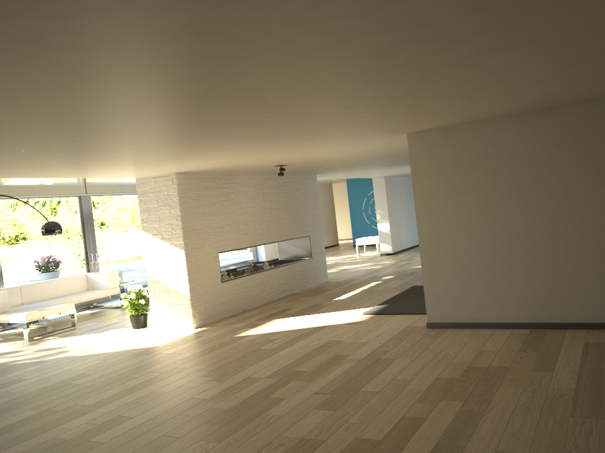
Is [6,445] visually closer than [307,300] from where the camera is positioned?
Yes

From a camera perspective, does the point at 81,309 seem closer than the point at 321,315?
No

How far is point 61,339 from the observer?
7238 millimetres

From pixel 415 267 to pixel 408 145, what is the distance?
18.3 feet

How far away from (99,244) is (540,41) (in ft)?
31.9

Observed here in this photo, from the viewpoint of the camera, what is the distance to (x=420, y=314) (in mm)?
6246

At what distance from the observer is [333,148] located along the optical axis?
6.10 metres

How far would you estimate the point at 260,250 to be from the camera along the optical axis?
51.2 feet

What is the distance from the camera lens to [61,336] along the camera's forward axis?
7.47 m

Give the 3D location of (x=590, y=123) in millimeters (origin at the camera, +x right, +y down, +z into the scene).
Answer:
(2446, -880, 4728)

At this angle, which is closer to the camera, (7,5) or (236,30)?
(7,5)

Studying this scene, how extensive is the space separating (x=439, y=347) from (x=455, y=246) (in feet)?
3.47

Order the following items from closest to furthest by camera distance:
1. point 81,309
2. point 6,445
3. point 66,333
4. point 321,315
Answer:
point 6,445
point 321,315
point 66,333
point 81,309

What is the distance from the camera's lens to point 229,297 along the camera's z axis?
7562 millimetres

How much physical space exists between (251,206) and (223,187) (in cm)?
69

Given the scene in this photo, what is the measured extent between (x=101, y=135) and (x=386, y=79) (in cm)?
196

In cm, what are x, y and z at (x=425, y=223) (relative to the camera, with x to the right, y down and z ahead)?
(122, -3, 549)

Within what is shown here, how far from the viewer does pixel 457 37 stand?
93.3 inches

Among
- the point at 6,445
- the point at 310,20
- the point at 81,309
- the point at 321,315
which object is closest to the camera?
the point at 310,20

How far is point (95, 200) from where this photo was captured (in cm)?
1080

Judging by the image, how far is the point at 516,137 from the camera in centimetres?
502

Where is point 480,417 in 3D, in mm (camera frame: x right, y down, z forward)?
(1021, 1098, 3210)

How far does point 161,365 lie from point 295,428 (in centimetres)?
229
